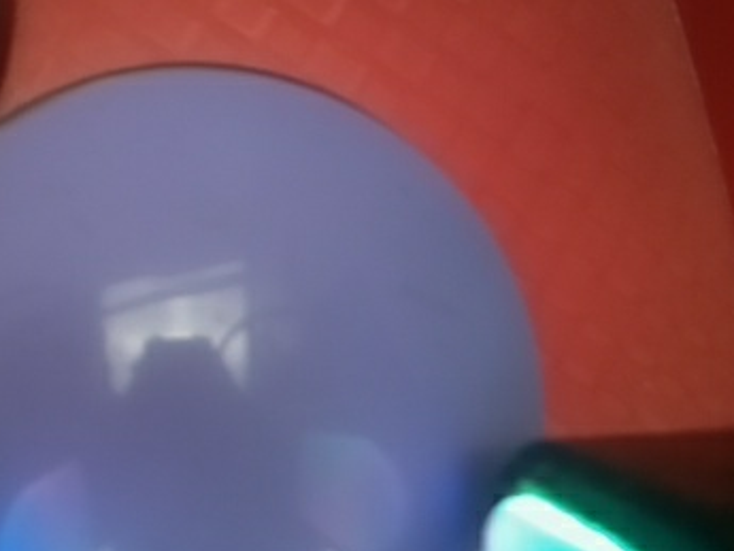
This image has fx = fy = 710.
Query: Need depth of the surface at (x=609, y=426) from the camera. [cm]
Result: approx. 11.8 centimetres
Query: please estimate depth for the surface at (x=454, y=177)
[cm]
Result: approx. 11.2 centimetres
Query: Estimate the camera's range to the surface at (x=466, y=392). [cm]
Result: approx. 7.8 centimetres
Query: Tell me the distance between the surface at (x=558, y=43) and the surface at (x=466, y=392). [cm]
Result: approx. 6.9 centimetres
